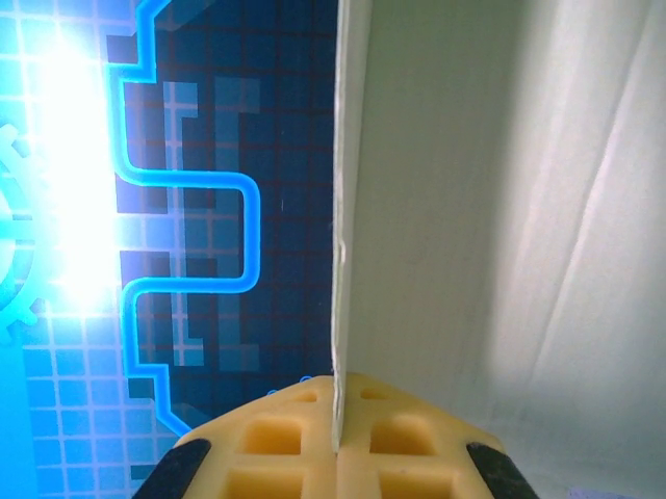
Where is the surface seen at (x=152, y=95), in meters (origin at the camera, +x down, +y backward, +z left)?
(-0.156, -0.407, 0.183)

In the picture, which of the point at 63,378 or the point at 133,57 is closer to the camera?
the point at 133,57

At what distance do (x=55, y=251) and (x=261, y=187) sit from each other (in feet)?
0.76

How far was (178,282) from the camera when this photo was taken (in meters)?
0.45

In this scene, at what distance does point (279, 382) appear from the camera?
0.48 metres

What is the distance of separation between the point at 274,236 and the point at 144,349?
199 millimetres

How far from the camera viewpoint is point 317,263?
454 mm

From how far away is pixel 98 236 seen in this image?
430 mm

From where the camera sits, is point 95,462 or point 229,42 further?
point 95,462

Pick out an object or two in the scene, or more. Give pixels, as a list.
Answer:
- pale green paper box [437, 208]

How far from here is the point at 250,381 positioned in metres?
0.48

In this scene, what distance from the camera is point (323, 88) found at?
418 mm

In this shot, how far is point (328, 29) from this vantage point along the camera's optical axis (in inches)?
16.04

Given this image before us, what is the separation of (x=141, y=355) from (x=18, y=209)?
0.20 m

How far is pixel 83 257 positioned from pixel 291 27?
0.33m

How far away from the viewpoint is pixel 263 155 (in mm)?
427

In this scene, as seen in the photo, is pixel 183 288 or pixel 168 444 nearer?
pixel 183 288

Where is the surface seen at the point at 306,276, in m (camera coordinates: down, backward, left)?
(0.030, -0.456, 0.030)
